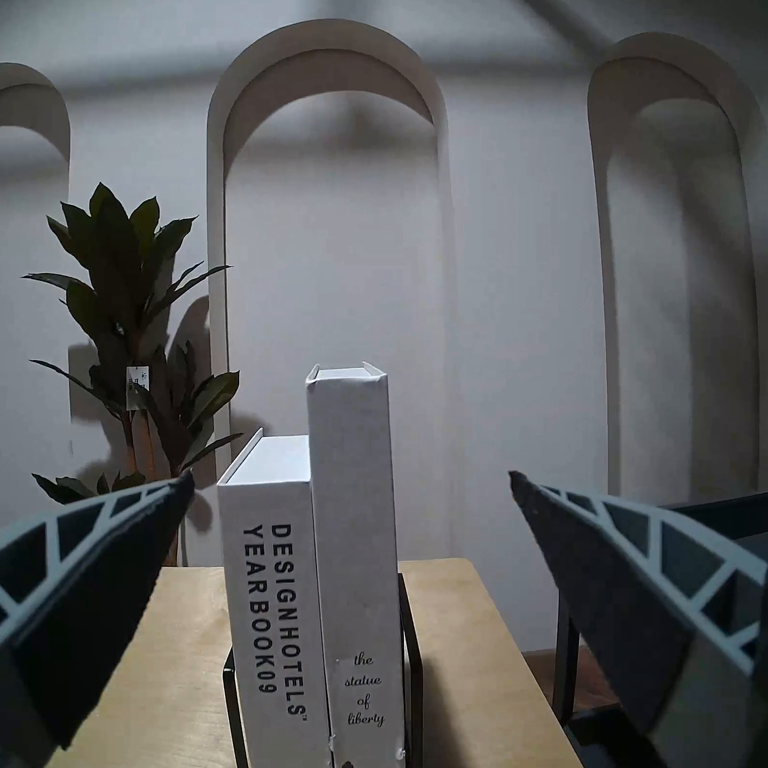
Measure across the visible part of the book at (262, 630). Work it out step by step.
Actual size ≈ 4.5 cm
Opposite edges: (231, 633), (320, 626)
Size in the image = √((320 − 231)² + (633 − 626)²) = 89 px
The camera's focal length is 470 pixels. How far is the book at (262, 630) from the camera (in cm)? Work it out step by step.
Depth = focal length × actual size / size in the image = 470 × 4.5 / 89 = 23.8 cm
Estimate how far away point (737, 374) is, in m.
1.71
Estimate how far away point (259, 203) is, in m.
1.69
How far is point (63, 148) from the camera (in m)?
1.68
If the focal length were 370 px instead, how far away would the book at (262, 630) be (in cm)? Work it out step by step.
Depth = focal length × actual size / size in the image = 370 × 4.5 / 89 = 18.7 cm
